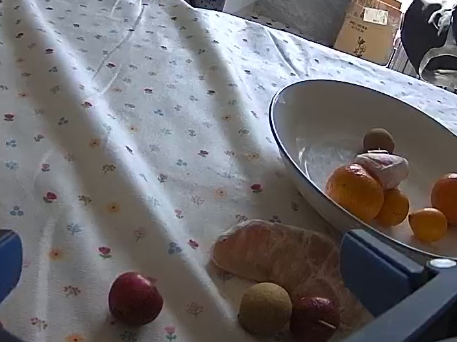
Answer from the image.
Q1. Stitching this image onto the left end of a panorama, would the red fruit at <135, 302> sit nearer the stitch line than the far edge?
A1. no

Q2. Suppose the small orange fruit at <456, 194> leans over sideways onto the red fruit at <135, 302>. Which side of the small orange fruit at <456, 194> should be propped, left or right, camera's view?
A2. left

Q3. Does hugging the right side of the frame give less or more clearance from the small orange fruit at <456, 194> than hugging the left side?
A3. less

